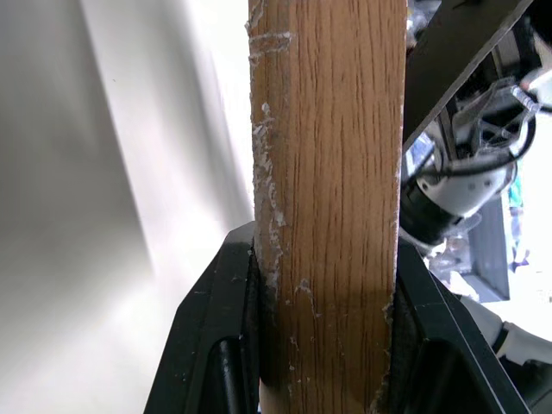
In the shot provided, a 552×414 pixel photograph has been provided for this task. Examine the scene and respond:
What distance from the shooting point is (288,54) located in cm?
6.1

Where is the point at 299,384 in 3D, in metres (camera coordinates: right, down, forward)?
(0.005, 0.036, 0.069)

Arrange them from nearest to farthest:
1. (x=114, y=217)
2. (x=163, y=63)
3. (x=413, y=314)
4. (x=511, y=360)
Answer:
(x=413, y=314) → (x=114, y=217) → (x=163, y=63) → (x=511, y=360)

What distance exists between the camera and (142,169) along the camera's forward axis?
0.16 m

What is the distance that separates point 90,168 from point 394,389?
4.75 inches

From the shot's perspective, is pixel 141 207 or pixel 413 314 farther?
pixel 141 207

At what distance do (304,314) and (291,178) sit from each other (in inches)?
1.05

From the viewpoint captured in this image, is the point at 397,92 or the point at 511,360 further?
the point at 511,360

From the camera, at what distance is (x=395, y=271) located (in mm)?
65

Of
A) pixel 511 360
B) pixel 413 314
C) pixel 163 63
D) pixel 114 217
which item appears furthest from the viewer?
pixel 511 360

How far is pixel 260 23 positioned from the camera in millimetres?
62

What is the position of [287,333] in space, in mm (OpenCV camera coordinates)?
(2, 25, 68)

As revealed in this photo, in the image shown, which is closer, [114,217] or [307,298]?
[307,298]

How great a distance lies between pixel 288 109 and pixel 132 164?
0.11m

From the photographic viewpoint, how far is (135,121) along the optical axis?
156 millimetres

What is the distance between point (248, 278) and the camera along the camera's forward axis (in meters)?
0.07

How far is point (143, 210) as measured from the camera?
15.6 centimetres

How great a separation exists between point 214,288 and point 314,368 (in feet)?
0.09

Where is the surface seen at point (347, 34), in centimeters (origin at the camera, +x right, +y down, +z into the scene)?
(1.3, -3.1, 6.0)

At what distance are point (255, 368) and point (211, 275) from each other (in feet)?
0.07

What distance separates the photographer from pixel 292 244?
0.212 feet

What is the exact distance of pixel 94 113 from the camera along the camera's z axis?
129mm
